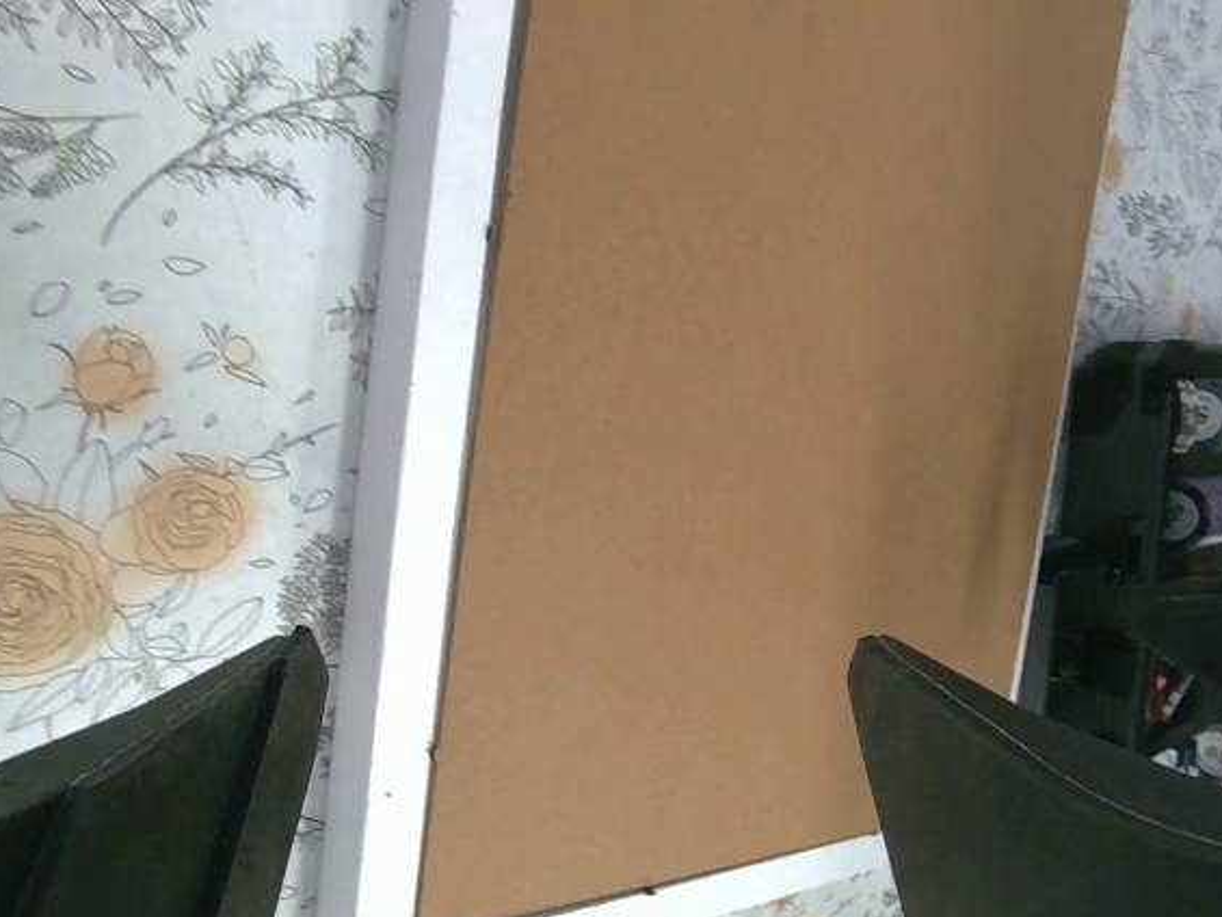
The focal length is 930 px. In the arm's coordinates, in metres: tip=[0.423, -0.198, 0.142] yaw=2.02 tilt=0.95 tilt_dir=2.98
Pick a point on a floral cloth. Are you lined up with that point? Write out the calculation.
Floral cloth: at (31, 200)
Spot straight below the gripper: (289, 544)
Error right in the picture ≈ -0.055 m
Error up in the picture ≈ 0.083 m
Picture right, in the arm's axes = (cos(yaw), sin(yaw)) = (cos(2.02), sin(2.02)) = (-0.434, 0.901)
Picture up, in the arm's axes = (-sin(yaw), cos(yaw)) = (-0.901, -0.434)
Move = error right × picture right + error up × picture up = -0.055 × (-0.434, 0.901) + 0.083 × (-0.901, -0.434) = (-0.051, -0.086) m
New position = tip + move = (0.423, -0.198) + (-0.051, -0.086) = (0.372, -0.284) m
Length of the move = √((-0.051)² + (-0.086)²) = 0.100 m
Lined up (within 0.02 m)? 0.100 ≥ 0.02, so no
